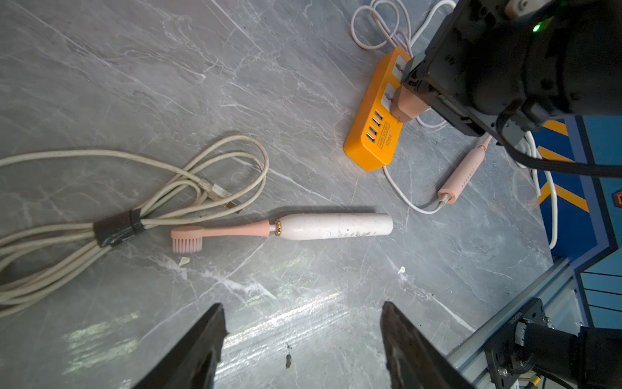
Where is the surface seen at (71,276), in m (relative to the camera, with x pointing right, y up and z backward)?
(-0.150, -0.052, -0.141)

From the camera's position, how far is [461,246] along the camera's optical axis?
33.8 cm

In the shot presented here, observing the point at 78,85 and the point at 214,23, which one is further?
the point at 214,23

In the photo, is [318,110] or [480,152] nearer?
[318,110]

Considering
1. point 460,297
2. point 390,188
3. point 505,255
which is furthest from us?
point 505,255

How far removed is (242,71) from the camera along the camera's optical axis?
0.217 meters

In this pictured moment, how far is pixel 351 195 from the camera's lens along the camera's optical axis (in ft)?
0.841

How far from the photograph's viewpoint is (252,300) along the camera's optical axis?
0.630 feet

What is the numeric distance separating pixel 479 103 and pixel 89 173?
283 millimetres

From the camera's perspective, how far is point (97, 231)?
14.2 cm

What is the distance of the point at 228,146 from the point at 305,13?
18.8 centimetres

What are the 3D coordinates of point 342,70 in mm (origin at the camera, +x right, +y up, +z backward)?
(50, 143, -277)

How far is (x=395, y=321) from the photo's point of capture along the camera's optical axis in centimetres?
8.4

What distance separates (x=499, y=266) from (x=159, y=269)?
1.652ft

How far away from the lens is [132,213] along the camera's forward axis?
0.499 ft

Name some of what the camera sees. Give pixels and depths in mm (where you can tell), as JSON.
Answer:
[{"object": "white electric toothbrush", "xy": [333, 227], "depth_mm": 213}, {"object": "bundled off-white cable", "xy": [159, 196]}]

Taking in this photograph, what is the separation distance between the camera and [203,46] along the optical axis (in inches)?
8.00

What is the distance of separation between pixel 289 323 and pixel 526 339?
16.18 inches
